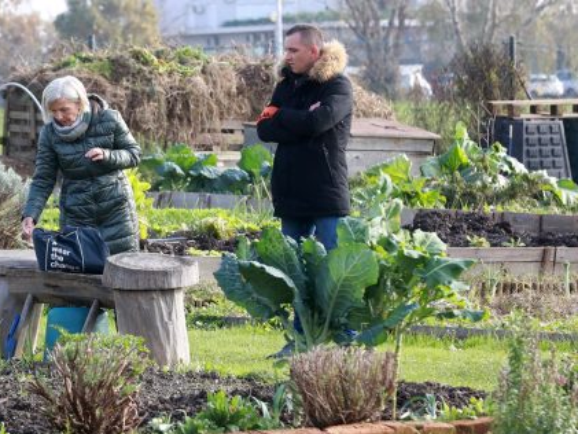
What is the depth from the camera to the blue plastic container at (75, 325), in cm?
1585.2
